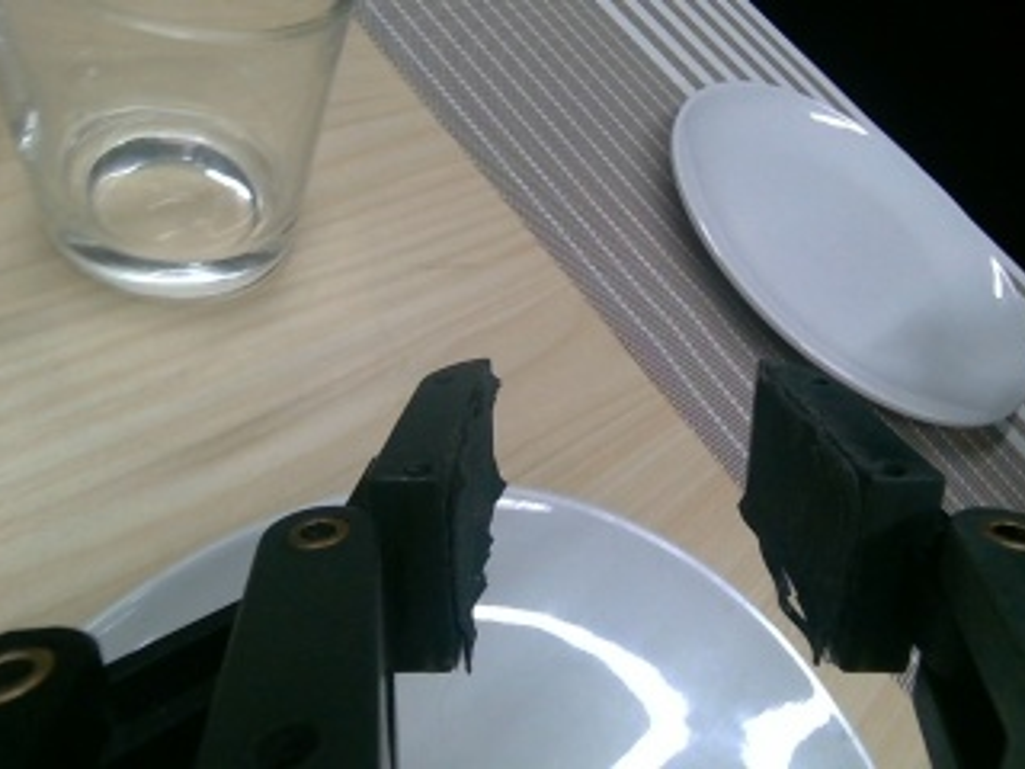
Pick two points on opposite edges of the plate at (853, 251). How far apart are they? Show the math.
True size ≈ 19.8 cm
Edges: (689, 101), (1016, 407)
Size in pixels = √((1016 - 689)² + (407 - 101)²) = 448 px
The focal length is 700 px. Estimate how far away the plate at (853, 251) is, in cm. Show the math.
Depth = focal length · true size / size in pixels = 700 · 19.8 / 448 = 30.9 cm
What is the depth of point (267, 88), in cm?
14.1
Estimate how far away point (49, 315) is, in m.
0.170
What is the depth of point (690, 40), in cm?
39.7
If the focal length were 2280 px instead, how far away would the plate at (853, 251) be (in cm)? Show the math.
Depth = focal length · true size / size in pixels = 2280 · 19.8 / 448 = 100.8 cm
